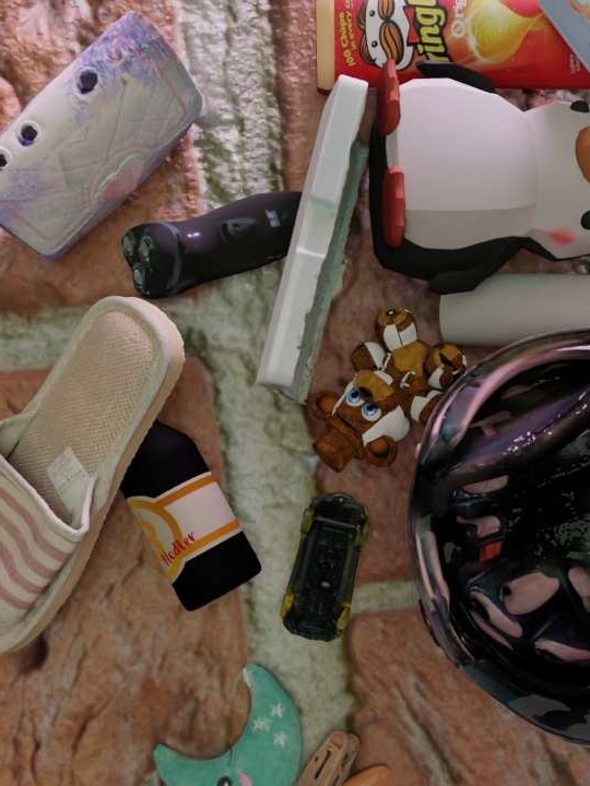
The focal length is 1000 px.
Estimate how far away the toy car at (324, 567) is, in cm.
70.1
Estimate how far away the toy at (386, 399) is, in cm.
69.5
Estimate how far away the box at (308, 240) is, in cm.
66.4
